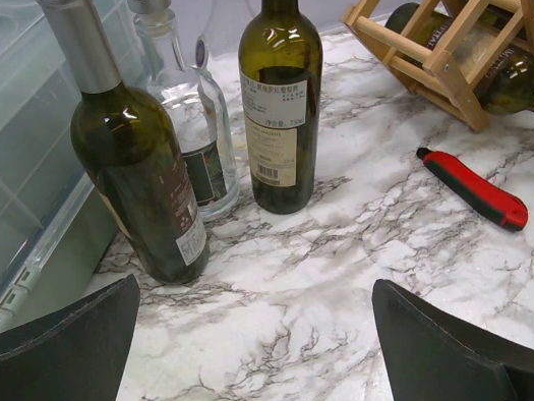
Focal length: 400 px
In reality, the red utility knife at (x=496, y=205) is 3.2 cm wide.
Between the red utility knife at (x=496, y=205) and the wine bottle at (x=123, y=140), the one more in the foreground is the wine bottle.
